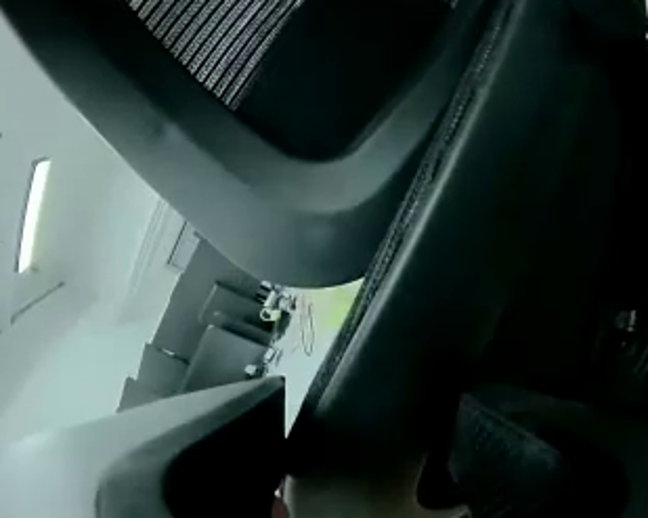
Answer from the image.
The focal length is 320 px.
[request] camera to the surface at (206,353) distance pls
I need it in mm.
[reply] 1112
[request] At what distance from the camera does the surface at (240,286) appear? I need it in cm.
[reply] 128
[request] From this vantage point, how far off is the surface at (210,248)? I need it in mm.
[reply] 1228
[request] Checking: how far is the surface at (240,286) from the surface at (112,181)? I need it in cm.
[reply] 281
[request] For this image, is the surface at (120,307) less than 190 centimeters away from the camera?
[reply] Nope.
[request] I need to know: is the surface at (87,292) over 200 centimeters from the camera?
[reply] Yep.
